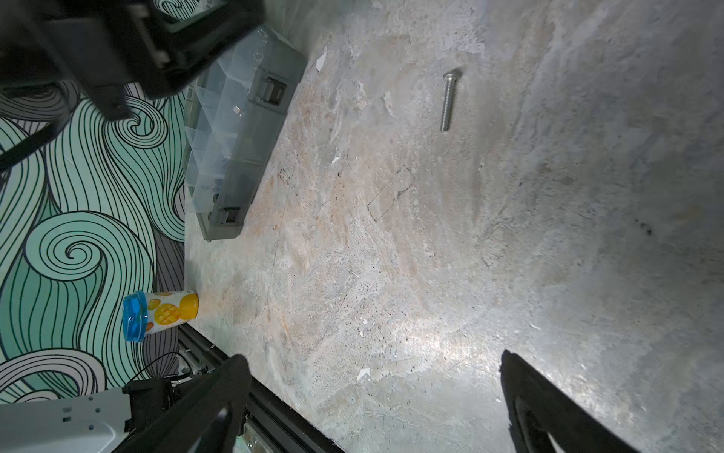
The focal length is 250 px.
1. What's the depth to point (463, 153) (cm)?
18.4 cm.
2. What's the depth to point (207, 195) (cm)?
40.5 cm.
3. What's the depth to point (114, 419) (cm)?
34.9 cm.
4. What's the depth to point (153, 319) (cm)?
51.2 cm.
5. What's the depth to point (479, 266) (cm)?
17.6 cm.
